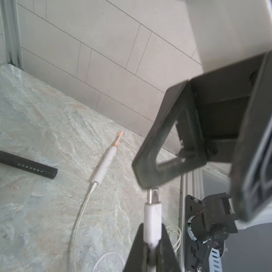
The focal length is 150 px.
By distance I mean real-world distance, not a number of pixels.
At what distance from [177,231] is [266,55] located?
0.44m

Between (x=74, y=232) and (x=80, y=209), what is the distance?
44mm

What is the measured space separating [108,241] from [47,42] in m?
0.58

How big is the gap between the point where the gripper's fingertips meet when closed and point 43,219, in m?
0.32

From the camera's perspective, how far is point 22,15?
1.674ft

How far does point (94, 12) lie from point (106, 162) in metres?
0.39

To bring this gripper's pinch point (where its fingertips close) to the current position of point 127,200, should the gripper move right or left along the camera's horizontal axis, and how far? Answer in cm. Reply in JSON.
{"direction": "left", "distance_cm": 3.3}

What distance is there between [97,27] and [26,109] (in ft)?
0.99

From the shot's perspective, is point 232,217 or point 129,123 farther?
point 129,123

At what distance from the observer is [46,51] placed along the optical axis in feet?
1.81

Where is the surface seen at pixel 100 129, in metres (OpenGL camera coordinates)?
(-0.116, 0.020, -0.536)

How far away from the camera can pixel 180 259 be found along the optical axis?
1.176 ft

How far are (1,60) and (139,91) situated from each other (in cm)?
45.5

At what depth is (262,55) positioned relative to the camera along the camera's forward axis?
0.257 feet

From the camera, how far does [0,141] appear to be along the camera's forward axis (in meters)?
0.39

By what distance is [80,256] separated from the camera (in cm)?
30.1

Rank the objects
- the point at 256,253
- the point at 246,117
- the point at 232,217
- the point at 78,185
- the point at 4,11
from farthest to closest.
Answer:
the point at 4,11 > the point at 256,253 > the point at 78,185 > the point at 232,217 > the point at 246,117

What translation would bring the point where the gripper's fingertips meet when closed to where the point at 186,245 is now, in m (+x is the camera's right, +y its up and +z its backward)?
(0.122, -0.216, -0.283)

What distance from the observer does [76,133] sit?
48.6cm

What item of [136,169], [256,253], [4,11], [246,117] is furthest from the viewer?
[4,11]

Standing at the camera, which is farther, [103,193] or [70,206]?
[103,193]

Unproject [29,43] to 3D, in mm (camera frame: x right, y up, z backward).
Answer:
(-340, 282, -553)

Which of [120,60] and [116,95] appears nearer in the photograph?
[120,60]

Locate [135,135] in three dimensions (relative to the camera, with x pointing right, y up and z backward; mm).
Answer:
(0, -1, -585)

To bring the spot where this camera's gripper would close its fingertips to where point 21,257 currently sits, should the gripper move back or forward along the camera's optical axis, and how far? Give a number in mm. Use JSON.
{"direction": "forward", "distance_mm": 182}

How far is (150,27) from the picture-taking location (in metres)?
0.43

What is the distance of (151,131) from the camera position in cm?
9.4
